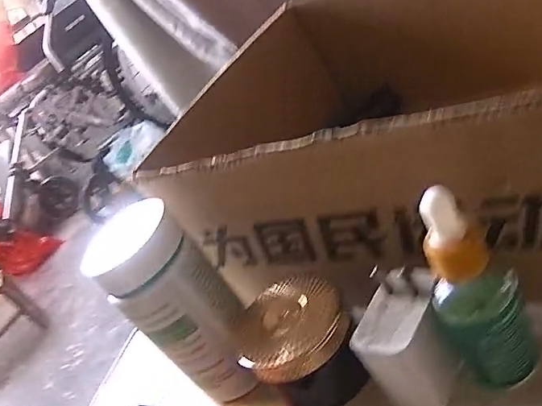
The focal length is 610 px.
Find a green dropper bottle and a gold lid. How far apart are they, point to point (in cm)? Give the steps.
Green dropper bottle: at (477, 304), depth: about 22.9 cm
Gold lid: at (304, 345), depth: about 27.4 cm
Difference in the image plane: about 7.3 cm
Depth difference = 27.4 - 22.9 = 4.5 cm
Straight-line distance = sqrt(difference in the image plane^2 + depth difference^2) = sqrt(7.3^2 + 4.5^2) = 8.6 cm
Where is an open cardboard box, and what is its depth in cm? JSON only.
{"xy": [506, 159], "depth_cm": 22.2}
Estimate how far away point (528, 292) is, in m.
0.280
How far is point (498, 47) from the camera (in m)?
0.412
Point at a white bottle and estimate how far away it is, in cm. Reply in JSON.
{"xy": [167, 296], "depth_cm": 28.2}
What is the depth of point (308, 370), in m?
0.277
